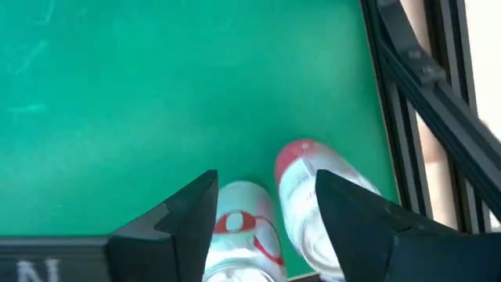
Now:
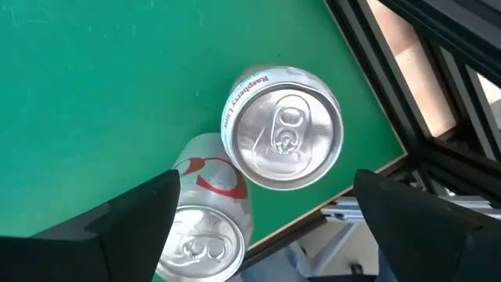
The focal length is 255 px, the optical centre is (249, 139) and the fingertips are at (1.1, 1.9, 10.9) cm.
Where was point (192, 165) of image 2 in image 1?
[245, 222]
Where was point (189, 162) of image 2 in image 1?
[241, 216]
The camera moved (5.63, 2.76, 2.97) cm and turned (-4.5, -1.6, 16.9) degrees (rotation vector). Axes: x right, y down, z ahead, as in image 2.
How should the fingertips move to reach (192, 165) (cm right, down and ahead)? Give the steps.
In image 1: (245, 222)
Lens distortion: small
Corrected for the turn = (245, 222) rotated by (4.5, 1.6, -16.9) degrees = (273, 197)
Shift in x = 273 − 192 = 81 px
Pixels from centre = 273 − 249 = 24 px
Depth = (focal length × move right − pixels from centre × move ahead) ÷ shift = (255 × 5.63 − 24 × 2.97) ÷ 81 = (1435.65 − 71.28) ÷ 81 = 1364.37 ÷ 81 = 16.8 cm
Right of the camera = (x − centre x) × depth ÷ focal length = (192 − 249) × 16.8 ÷ 255 = -3.8 cm
Down from the camera = (y − centre y) × depth ÷ focal length = (165 − 139) × 16.8 ÷ 255 = 1.7 cm
Offset = (right, down, depth) − fingertips = (-3.8, 1.7, 16.8) − (1.1, 1.9, 10.9) = (-4.9, -0.2, 5.9) cm
Would the fingertips close on that exact spot? no
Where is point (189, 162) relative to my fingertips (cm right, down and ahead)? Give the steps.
In image 1: (241, 216)
Lens distortion: small
Corrected for the turn = (241, 216) rotated by (4.5, 1.6, -16.9) degrees = (268, 193)
Shift in x = 268 − 189 = 79 px
Pixels from centre = 268 − 249 = 19 px
Depth = (focal length × move right − pixels from centre × move ahead) ÷ shift = (255 × 5.63 − 19 × 2.97) ÷ 79 = (1435.65 − 56.43) ÷ 79 = 1379.22 ÷ 79 = 17.5 cm
Right of the camera = (x − centre x) × depth ÷ focal length = (189 − 249) × 17.5 ÷ 255 = -4.1 cm
Down from the camera = (y − centre y) × depth ÷ focal length = (162 − 139) × 17.5 ÷ 255 = 1.6 cm
Offset = (right, down, depth) − fingertips = (-4.1, 1.6, 17.5) − (1.1, 1.9, 10.9) = (-5.2, -0.3, 6.6) cm
Would the fingertips close on that exact spot? no
